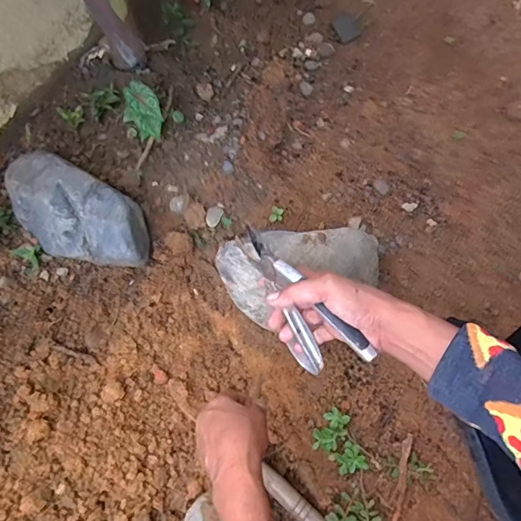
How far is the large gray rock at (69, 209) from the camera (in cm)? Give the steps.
Edge pixels: (4, 175), (149, 259)
Real size ≈ 22.7 cm
Size in pixels = √((149 − 4)² + (259 − 175)²) = 168 px
Focal length ≈ 460 px
Depth = focal length × real size / size in pixels = 460 × 22.7 / 168 = 62.2 cm
